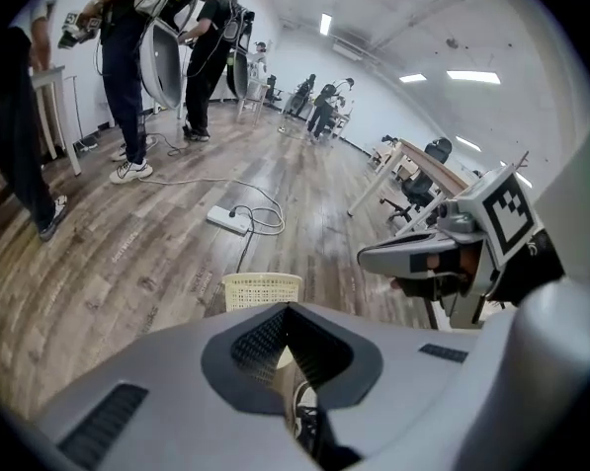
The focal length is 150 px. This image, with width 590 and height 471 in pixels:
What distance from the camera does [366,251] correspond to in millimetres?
162

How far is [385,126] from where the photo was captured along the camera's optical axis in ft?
13.369

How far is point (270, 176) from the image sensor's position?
118.1cm

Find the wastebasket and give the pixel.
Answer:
(262, 292)

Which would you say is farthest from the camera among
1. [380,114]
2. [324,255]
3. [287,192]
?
[380,114]

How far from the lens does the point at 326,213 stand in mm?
1170

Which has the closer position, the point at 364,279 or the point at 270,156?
the point at 364,279

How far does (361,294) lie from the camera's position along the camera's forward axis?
0.806 m

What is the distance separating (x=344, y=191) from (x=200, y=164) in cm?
147.1

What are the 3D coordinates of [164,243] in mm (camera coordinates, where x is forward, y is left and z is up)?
(514, 570, -39)

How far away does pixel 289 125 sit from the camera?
9.676 feet

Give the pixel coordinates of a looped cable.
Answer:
(282, 219)

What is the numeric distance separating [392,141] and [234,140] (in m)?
5.473

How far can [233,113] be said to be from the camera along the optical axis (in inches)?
87.25

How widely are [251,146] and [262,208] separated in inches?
40.31

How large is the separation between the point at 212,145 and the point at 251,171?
21.22 inches

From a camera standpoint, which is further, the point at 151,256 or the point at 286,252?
the point at 286,252

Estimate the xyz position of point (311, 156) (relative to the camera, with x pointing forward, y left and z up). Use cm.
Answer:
(198.9, -25.5, 114.9)

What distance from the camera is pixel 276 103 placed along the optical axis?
405.9cm
